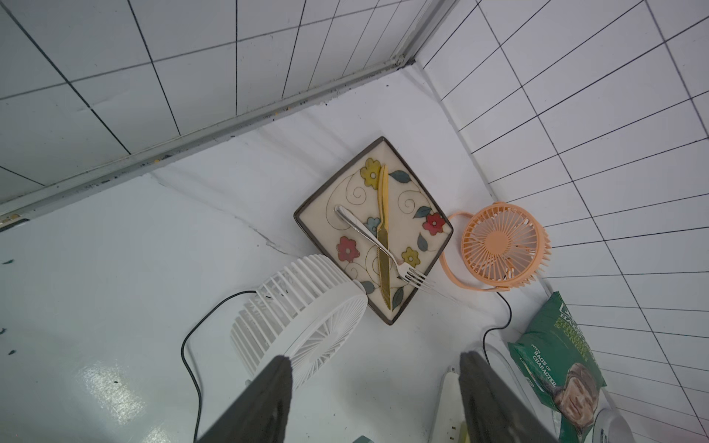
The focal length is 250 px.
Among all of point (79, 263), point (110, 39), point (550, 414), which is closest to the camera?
point (110, 39)

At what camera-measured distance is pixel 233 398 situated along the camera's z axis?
284 mm

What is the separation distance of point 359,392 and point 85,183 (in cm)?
40.2

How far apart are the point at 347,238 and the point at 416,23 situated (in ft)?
1.372

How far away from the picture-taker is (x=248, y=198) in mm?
331

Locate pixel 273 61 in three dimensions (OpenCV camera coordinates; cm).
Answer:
(-12.0, -20.2, 33.5)

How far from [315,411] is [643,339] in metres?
0.648

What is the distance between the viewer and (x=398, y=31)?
47.2 cm

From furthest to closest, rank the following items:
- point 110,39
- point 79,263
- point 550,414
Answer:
point 550,414 → point 79,263 → point 110,39

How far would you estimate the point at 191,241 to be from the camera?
0.294m

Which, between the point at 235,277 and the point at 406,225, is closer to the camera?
the point at 235,277

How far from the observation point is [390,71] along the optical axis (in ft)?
1.686

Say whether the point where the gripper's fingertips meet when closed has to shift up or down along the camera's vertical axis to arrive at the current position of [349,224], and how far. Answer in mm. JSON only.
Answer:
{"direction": "up", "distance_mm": 46}

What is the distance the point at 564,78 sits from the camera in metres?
0.374

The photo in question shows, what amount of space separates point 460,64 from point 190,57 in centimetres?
44.4

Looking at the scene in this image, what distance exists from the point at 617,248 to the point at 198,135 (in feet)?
2.315

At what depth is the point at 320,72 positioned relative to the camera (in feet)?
1.349

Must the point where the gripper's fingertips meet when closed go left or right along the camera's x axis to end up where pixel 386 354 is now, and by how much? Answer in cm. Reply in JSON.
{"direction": "right", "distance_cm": 3.8}

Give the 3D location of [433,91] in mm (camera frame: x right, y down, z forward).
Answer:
(155, -264, 538)

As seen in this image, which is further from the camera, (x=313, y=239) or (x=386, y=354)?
(x=386, y=354)

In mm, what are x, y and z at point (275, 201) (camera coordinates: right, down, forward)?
(-121, -26, 345)

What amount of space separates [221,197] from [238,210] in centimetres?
2.6

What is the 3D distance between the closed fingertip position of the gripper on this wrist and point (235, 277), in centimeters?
26.3

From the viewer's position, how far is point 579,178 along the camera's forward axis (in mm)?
431

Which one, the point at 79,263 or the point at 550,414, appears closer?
the point at 79,263

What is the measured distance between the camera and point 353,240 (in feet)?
1.229

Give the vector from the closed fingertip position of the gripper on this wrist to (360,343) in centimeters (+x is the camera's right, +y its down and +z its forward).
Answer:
(-0.2, 11.8, 27.0)
